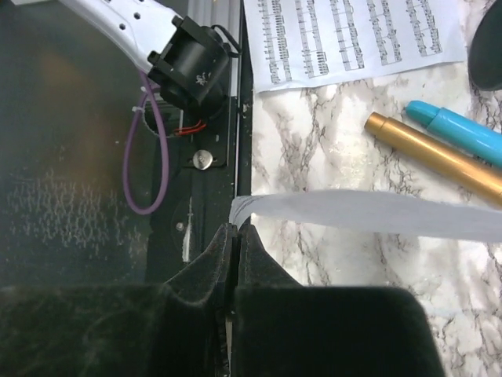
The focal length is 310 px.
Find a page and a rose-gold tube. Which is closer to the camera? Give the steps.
Page: pixel (307, 43), depth: about 45.9 cm
Rose-gold tube: pixel (440, 157), depth: about 36.8 cm
Depths: 36.8 < 45.9
Closer: rose-gold tube
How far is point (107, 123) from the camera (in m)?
0.492
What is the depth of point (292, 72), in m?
0.453
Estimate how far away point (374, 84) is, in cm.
43.0
